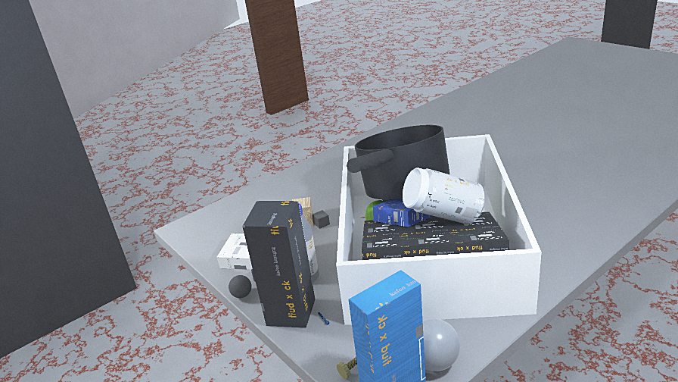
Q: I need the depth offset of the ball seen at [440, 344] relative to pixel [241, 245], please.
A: Close to -31.6 cm.
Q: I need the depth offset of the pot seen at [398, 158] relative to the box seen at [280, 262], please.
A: Close to 14.9 cm.
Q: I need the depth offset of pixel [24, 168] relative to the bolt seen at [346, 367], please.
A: Close to 96.1 cm.
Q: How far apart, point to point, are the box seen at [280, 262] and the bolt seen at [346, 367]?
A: My estimate is 18.0 cm.
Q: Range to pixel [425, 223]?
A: It's roughly 101.5 cm from the lens.
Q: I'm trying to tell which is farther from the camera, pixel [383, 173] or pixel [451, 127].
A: Pixel [451, 127], I'd say.
